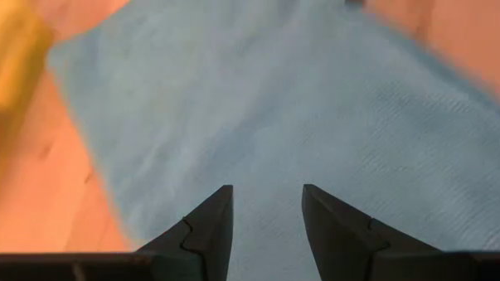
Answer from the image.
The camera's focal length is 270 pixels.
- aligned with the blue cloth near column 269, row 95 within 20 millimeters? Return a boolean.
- false
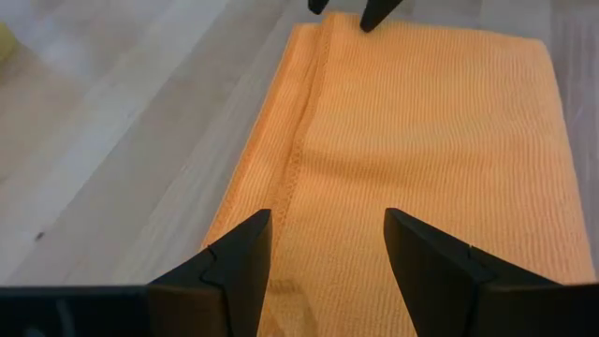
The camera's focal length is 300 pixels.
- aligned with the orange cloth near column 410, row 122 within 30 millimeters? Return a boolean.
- false
